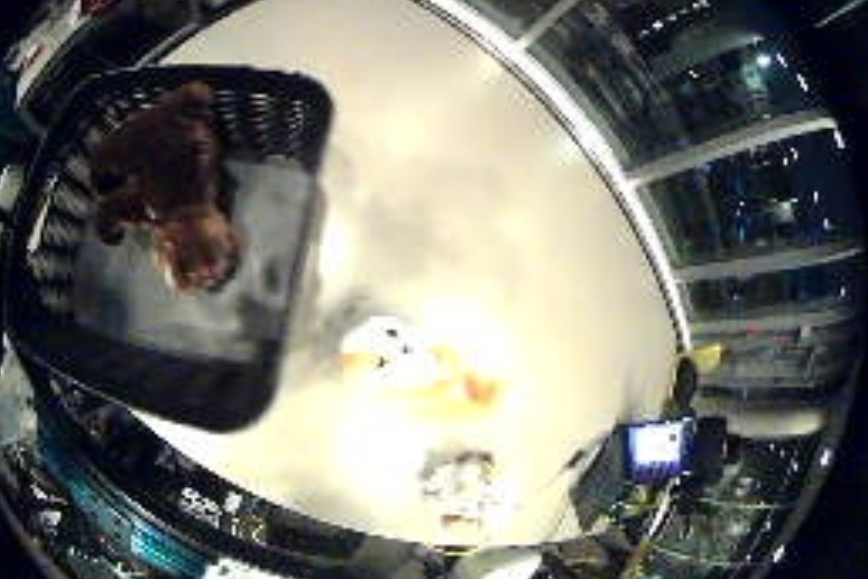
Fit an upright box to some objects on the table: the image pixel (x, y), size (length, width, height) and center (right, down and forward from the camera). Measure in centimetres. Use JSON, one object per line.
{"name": "white and orange plush toy", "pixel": [385, 355], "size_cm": [18.9, 7.9, 8.4], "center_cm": [-1.7, 9.7, 29.3]}

